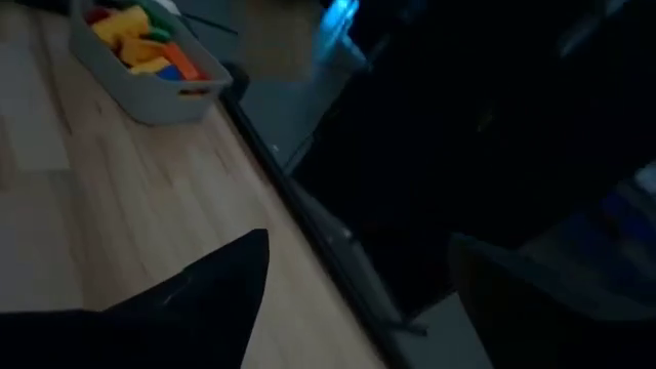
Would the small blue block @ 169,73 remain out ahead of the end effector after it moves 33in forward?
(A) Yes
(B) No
B
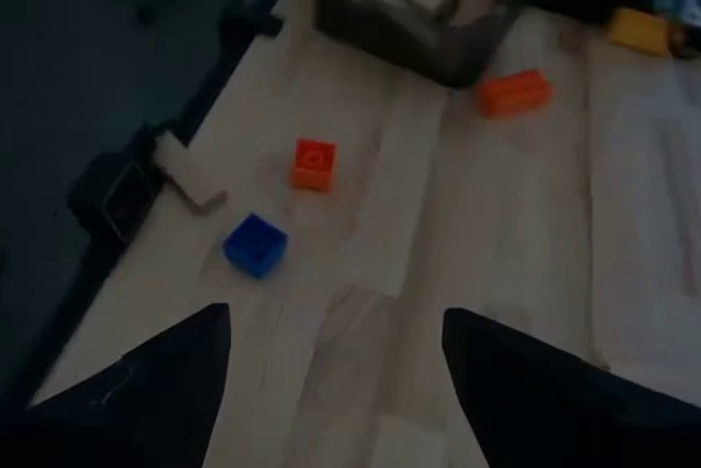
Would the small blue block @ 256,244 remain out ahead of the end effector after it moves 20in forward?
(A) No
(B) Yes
A
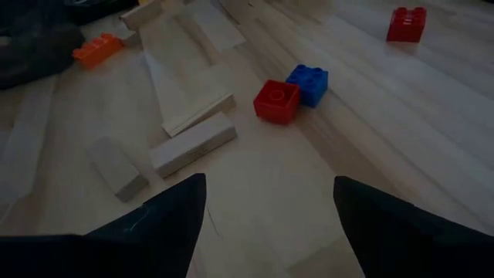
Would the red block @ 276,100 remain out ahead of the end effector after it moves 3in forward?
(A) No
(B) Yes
B
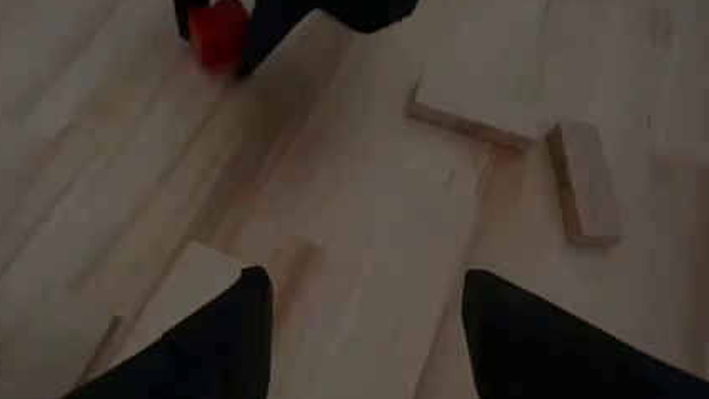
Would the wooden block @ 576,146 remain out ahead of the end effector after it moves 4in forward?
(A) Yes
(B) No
A
